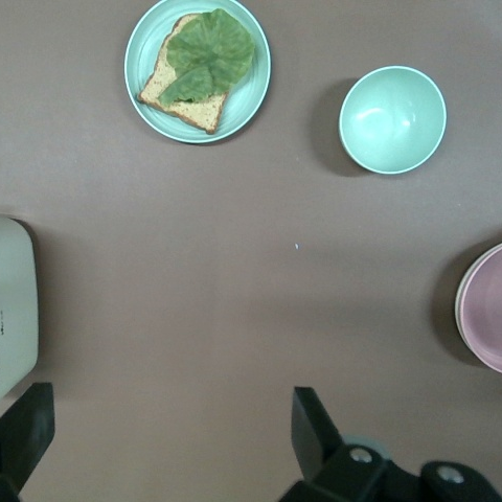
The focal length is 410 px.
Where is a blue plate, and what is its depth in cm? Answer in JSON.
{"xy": [243, 104], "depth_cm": 56.1}
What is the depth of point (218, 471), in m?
0.650
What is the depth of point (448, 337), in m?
0.600
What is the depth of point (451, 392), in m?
0.611
